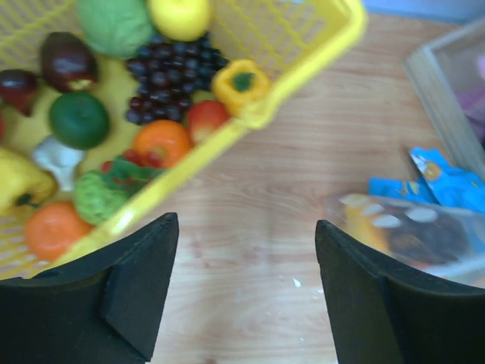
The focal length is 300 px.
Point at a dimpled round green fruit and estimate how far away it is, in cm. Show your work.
Position in the image: (96, 201)
Edge pixels: (78, 213), (107, 185)
Size in the image = √((107 - 78)² + (213 - 185)²) = 40 px
Real size ≈ 4.5 cm
Depth = focal length · real size / size in the image = 300 · 4.5 / 40 = 33.8 cm
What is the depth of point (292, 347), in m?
0.46
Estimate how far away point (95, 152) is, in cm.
42.5
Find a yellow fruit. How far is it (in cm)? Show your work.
Position in the image: (183, 20)
Edge pixels: (152, 20), (210, 20)
Size in the image = 210 - 152 = 58 px
Real size ≈ 7.4 cm
Depth = focal length · real size / size in the image = 300 · 7.4 / 58 = 38.3 cm
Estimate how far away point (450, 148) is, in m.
0.53
